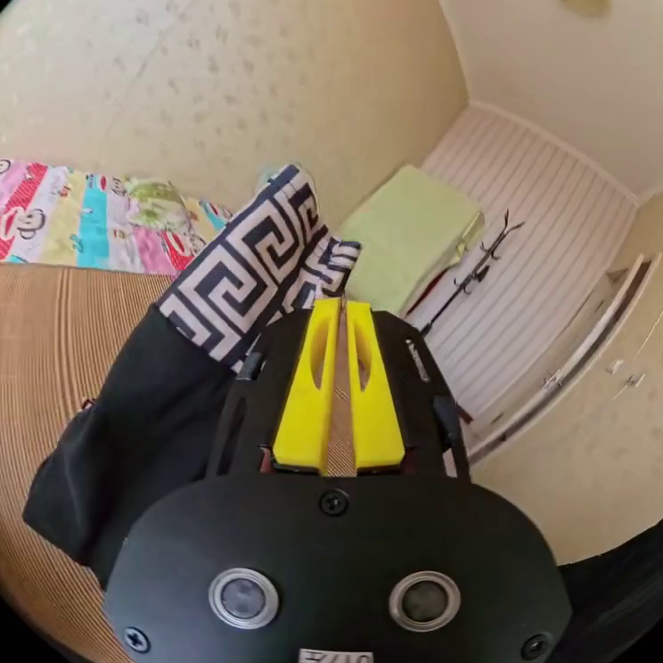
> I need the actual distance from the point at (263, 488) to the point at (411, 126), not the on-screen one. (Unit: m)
roughly 2.68 metres
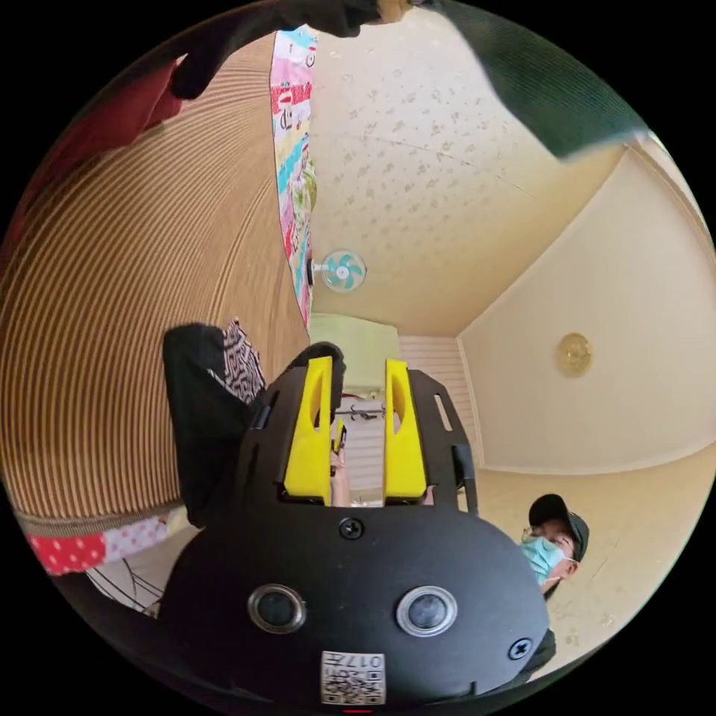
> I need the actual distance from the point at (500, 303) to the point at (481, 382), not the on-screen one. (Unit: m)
roughly 1.24 metres
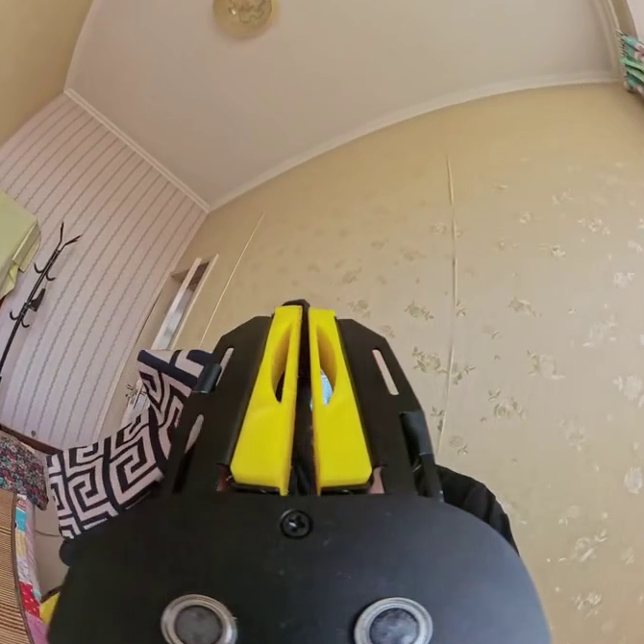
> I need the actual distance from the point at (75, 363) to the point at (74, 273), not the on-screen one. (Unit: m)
roughly 0.76 metres
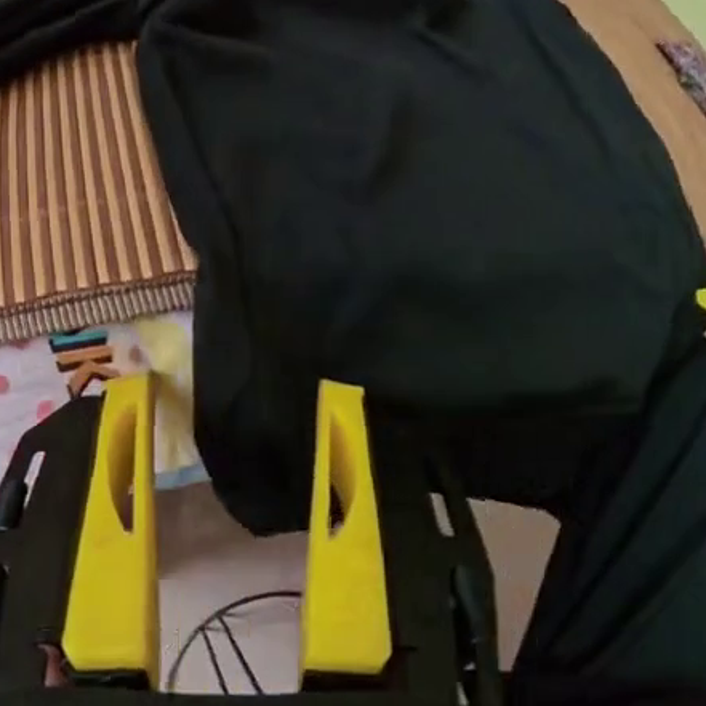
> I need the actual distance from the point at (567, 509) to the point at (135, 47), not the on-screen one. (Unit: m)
roughly 0.50 metres
